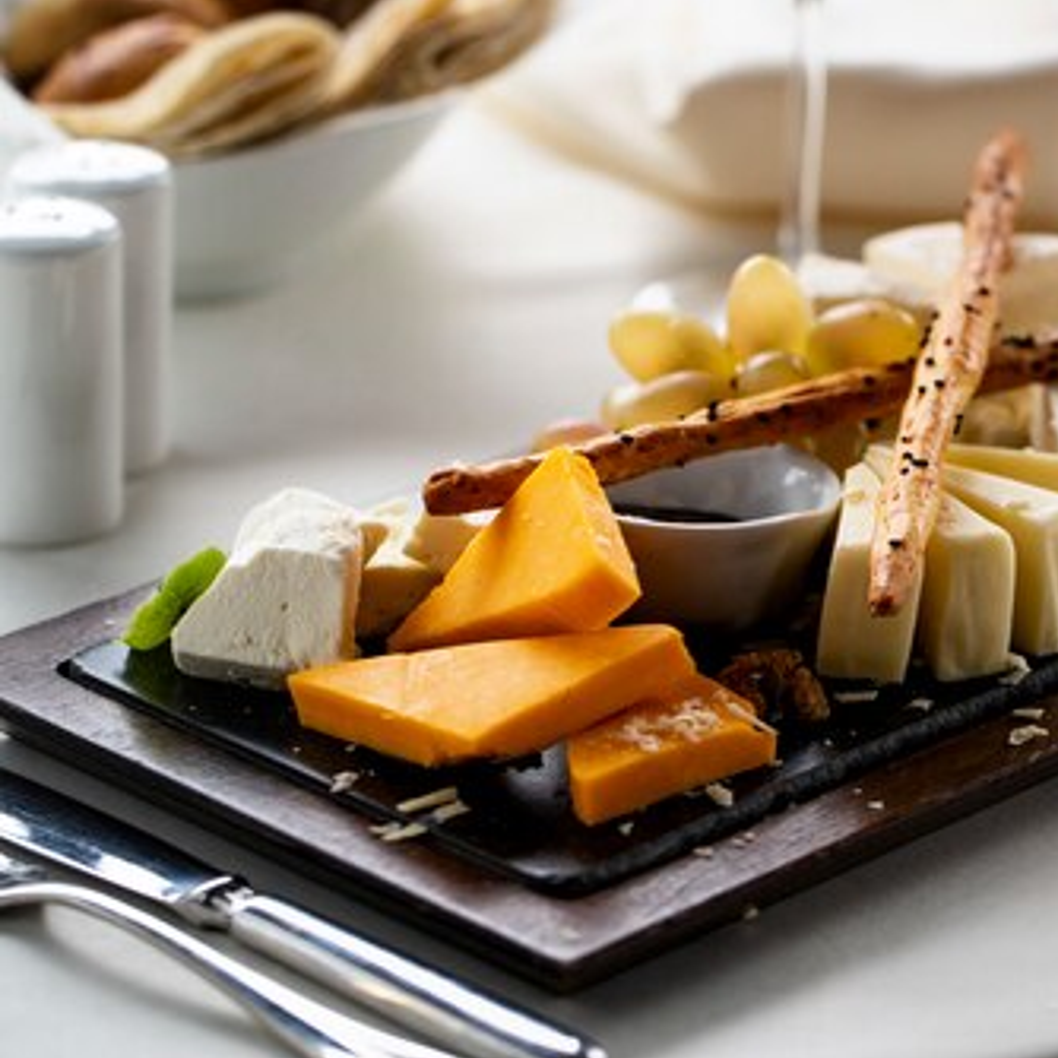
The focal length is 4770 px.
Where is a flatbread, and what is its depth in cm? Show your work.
Location: (220, 90)
Endpoints: (71, 134), (337, 49)
Size in pixels = √((337 − 71)² + (134 − 49)²) = 279 px
Physical size ≈ 7.0 cm
Depth = focal length × physical size ÷ size in pixels = 4770 × 7.0 ÷ 279 = 119.7 cm
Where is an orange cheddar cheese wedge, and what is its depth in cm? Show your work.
Location: (489, 692)
Endpoints: (299, 717), (692, 663)
Size in pixels = √((692 − 299)² + (717 − 663)²) = 397 px
Physical size ≈ 7.7 cm
Depth = focal length × physical size ÷ size in pixels = 4770 × 7.7 ÷ 397 = 92.5 cm
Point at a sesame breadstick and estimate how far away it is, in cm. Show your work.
Location: (945, 378)
Endpoints: (882, 612), (1008, 131)
Size in pixels = √((1008 − 882)² + (612 − 131)²) = 497 px
Physical size ≈ 10.6 cm
Depth = focal length × physical size ÷ size in pixels = 4770 × 10.6 ÷ 497 = 101.7 cm
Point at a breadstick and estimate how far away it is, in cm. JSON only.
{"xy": [888, 394], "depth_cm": 103.3}
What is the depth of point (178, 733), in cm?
94.2
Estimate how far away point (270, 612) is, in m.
0.957
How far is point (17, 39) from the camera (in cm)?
127.4
